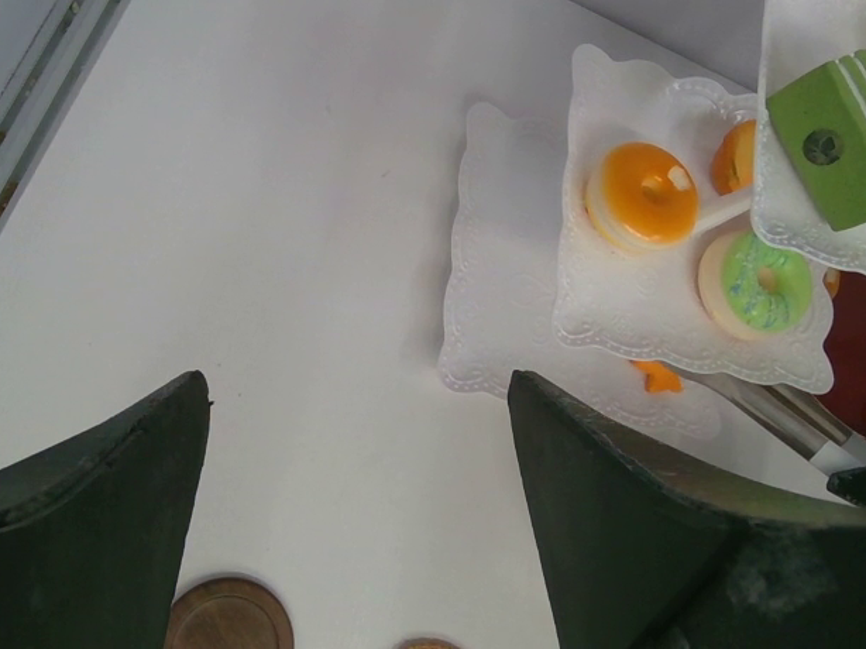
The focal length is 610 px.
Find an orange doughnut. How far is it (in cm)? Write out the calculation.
Pixel: (642, 193)
Edges: (600, 165), (688, 236)
Size in the image = sqrt((688 - 600)^2 + (236 - 165)^2) = 113 px
True size ≈ 6.6 cm
Depth = focal length * true size / size in the image = 610 * 6.6 / 113 = 35.6 cm
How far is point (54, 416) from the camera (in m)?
0.401
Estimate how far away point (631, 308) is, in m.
0.364
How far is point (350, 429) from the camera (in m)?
0.444
